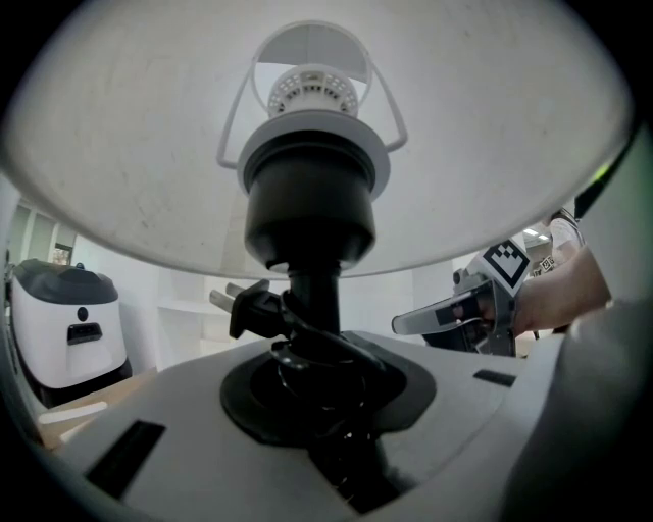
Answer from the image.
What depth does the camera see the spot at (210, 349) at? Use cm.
Its depth is about 51.4 centimeters.
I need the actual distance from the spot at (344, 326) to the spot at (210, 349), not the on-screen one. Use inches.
Around 23.3 inches.
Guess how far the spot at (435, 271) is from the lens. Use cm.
Around 55.1 centimeters.
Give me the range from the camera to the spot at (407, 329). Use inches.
Its depth is about 7.2 inches.
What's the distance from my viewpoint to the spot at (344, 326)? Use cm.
Its depth is about 62.3 centimeters.
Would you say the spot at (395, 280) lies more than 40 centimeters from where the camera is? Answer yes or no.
yes
